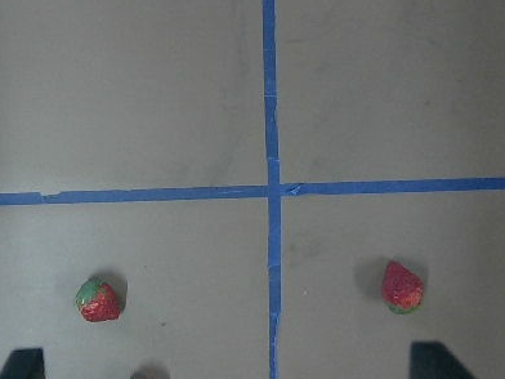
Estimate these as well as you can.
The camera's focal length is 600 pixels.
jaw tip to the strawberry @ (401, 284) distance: 0.346 m
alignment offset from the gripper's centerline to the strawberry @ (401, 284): 0.157 m right, 0.082 m down
